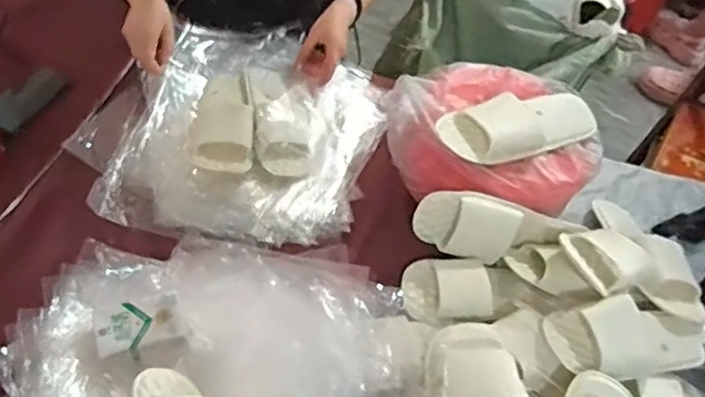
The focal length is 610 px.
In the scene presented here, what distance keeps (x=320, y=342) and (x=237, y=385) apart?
112 mm

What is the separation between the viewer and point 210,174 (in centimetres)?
92.2

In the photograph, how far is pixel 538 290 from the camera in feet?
2.920

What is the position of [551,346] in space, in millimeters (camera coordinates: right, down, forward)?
(252, 192, 836)

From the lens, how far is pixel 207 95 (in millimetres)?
1004

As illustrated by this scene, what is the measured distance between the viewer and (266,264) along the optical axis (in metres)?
0.798

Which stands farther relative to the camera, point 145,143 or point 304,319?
point 145,143

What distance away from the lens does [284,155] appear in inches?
37.56

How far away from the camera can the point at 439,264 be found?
91.7 cm

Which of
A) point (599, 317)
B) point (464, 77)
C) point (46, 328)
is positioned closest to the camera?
point (46, 328)

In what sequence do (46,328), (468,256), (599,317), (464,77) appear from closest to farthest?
(46,328)
(599,317)
(468,256)
(464,77)

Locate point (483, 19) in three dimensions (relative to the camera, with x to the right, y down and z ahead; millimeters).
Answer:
(287, -402, 1449)

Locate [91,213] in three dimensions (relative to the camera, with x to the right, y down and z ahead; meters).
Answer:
(-0.377, 0.021, 0.842)

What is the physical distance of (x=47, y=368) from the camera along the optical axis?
0.662 m

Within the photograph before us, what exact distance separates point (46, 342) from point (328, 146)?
530mm

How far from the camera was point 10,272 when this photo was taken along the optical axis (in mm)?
770

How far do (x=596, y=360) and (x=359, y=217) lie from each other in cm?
36.7

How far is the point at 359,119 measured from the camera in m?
1.064

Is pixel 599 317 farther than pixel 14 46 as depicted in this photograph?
No

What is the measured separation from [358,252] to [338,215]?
0.065 meters

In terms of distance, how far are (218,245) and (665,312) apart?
0.612 m

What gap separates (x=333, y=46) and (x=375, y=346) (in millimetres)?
550

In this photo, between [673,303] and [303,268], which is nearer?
[303,268]
